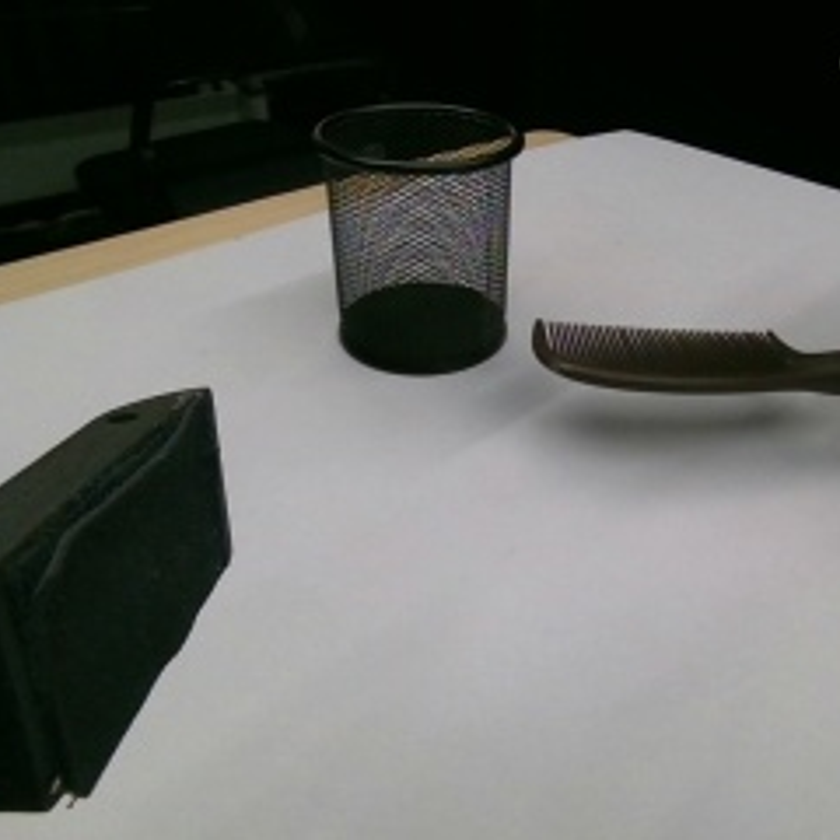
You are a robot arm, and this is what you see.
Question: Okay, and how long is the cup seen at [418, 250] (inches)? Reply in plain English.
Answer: Judging from the image, the cup seen at [418, 250] is about 5.0 in long.

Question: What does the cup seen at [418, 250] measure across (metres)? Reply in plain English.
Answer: The span of the cup seen at [418, 250] from edge to edge is 0.074 m.

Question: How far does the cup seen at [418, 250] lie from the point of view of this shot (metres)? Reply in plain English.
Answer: Seen from the camera, the cup seen at [418, 250] lies at a depth of 0.315 m.

